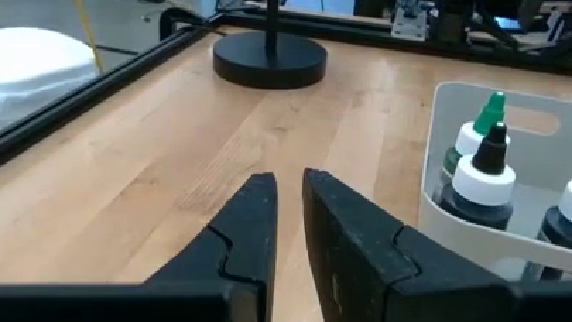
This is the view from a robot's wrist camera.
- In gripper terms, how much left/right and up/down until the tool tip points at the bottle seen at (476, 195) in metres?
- Go 0.108 meters to the right and 0.068 meters down.
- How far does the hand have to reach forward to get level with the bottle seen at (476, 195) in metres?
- Looks like 0.106 meters.
